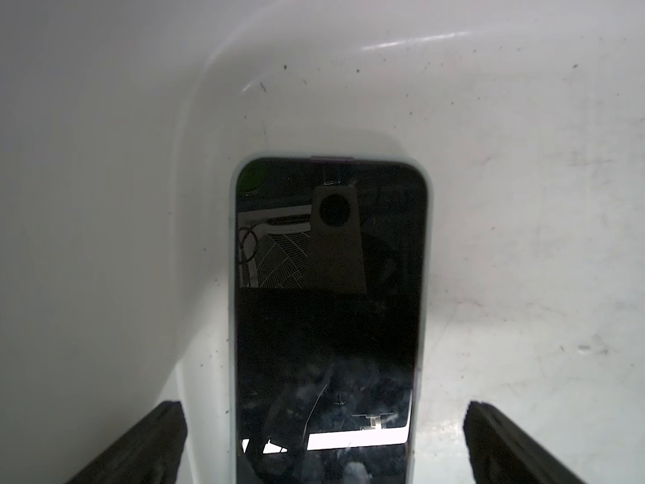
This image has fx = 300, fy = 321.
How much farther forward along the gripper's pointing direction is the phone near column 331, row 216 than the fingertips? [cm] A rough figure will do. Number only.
4
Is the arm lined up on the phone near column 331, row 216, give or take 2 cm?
Nope.
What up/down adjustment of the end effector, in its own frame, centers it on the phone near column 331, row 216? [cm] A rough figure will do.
up 5
